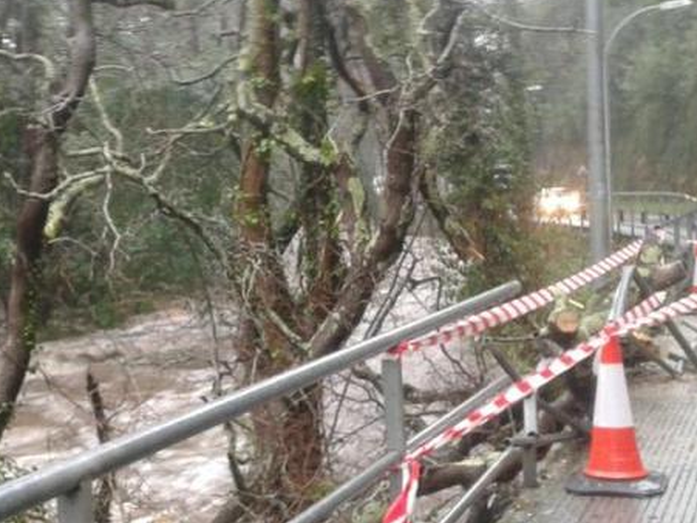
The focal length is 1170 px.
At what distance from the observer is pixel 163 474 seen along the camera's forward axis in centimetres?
1569

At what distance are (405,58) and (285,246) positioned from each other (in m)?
2.45

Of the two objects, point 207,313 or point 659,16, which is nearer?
point 207,313

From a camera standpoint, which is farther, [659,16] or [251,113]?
[659,16]

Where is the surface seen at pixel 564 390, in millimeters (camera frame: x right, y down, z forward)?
(1638, 981, 8942)

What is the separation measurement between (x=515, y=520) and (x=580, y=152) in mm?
49185

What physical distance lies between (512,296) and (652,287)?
661cm

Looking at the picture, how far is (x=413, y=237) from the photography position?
13606 mm

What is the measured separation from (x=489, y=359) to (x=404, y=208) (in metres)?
3.79

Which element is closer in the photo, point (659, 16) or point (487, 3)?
point (487, 3)

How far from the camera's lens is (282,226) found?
1258 cm

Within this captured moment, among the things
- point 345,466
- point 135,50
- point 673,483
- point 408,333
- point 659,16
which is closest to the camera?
point 408,333

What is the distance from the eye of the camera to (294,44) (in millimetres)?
13133

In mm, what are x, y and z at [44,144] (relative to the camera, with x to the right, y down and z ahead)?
(-3165, -1215, 11984)

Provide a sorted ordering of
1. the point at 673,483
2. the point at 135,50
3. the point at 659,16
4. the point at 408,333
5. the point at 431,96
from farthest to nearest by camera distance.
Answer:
the point at 659,16, the point at 135,50, the point at 431,96, the point at 673,483, the point at 408,333

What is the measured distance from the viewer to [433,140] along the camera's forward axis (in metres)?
11.8

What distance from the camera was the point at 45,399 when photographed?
22832 mm

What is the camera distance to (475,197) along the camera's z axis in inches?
663

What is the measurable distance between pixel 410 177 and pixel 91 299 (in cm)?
1104

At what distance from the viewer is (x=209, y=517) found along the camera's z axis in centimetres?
1298

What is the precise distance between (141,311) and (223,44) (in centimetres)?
604

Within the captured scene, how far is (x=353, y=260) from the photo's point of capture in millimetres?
11395

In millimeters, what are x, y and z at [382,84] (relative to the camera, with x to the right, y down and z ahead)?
(384, -2022, 13428)
